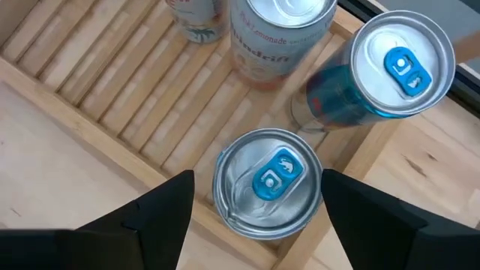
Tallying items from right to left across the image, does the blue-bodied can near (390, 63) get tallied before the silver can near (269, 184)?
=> Yes
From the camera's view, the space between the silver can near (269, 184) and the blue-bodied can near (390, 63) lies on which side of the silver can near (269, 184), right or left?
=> Right
